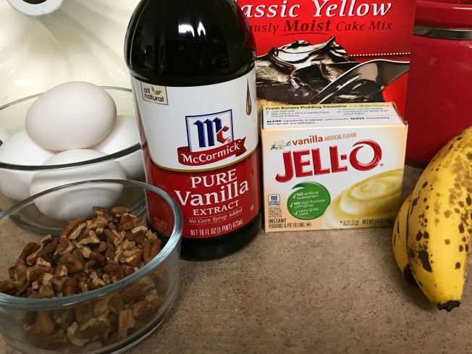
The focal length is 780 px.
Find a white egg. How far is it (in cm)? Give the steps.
Location: (77, 195)
Endpoints: (30, 194), (124, 172)
Span in pixels = √((124 − 30)² + (194 − 172)²) = 97 px
Actual span ≈ 5.6 cm
Depth = focal length × actual span ÷ span in pixels = 780 × 5.6 ÷ 97 = 45.0 cm
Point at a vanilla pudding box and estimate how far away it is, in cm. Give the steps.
Location: (332, 166)
Endpoints: (264, 180), (405, 150)
Span in pixels = √((405 − 264)² + (180 − 150)²) = 144 px
Actual span ≈ 8.7 cm
Depth = focal length × actual span ÷ span in pixels = 780 × 8.7 ÷ 144 = 47.1 cm
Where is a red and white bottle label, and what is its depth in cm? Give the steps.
Location: (202, 153)
Endpoints: (186, 87), (222, 234)
Span in pixels = √((222 − 186)² + (234 − 87)²) = 151 px
Actual span ≈ 8.4 cm
Depth = focal length × actual span ÷ span in pixels = 780 × 8.4 ÷ 151 = 43.4 cm
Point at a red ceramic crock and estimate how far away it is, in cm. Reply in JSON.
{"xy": [461, 59], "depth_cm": 50.9}
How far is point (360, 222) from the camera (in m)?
0.492
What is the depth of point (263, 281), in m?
0.452
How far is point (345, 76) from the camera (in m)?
0.501
